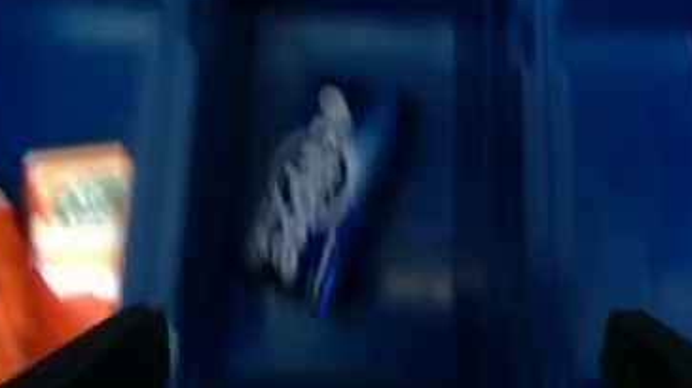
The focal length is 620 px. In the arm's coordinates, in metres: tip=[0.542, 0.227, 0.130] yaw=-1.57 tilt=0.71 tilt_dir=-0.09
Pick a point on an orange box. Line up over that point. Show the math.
Orange box: pixel (78, 176)
Going straight down, the gripper lands at: (366, 278)
Gap right in the picture ≈ -0.094 m
Gap up in the picture ≈ 0.030 m
Picture right, in the arm's axes = (cos(yaw), sin(yaw)) = (cos(-1.57), sin(-1.57)) = (0.001, -1.000)
Picture up, in the arm's axes = (-sin(yaw), cos(yaw)) = (1.000, 0.001)
Move = gap right · picture right + gap up · picture up = -0.094 · (0.001, -1.000) + 0.030 · (1.000, 0.001) = (0.030, 0.094) m
New position = tip + move = (0.542, 0.227) + (0.030, 0.094) = (0.572, 0.321) m
Length of the move = √(0.030² + 0.094²) = 0.099 m
Lined up to begin with (within 0.02 m)? 0.099 ≥ 0.02, so no
